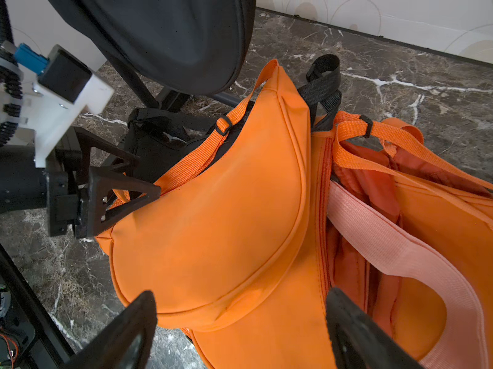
The arm's lateral step to align the jaws with the black bag strap at (320,91) is 0.09 metres right.
Measured from the camera, the black bag strap at (320,91) is 0.23 metres away.
